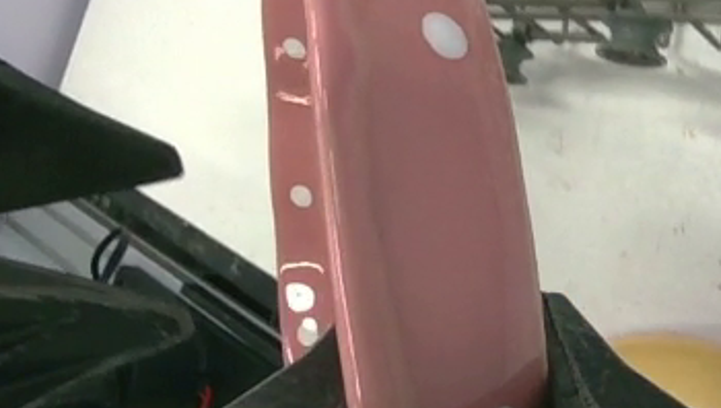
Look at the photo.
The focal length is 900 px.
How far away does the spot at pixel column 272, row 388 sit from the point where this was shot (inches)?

3.9 inches

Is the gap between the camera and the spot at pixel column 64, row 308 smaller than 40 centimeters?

yes

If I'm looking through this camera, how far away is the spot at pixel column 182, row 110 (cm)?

67.6 centimeters

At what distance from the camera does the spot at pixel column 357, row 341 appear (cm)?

9.2 centimeters

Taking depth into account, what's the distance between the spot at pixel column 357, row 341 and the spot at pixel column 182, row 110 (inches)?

23.8 inches

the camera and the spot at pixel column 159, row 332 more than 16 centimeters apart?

yes

